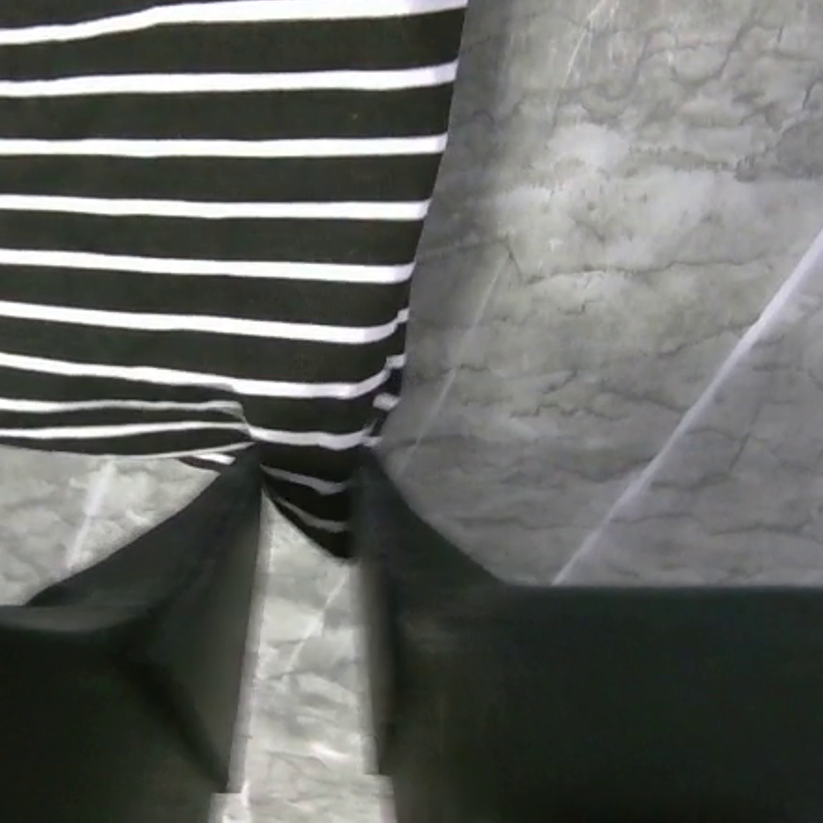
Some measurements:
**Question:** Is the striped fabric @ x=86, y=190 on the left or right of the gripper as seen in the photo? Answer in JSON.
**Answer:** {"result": "left"}

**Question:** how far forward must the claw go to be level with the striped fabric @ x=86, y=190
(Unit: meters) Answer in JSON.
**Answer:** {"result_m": 0.027}

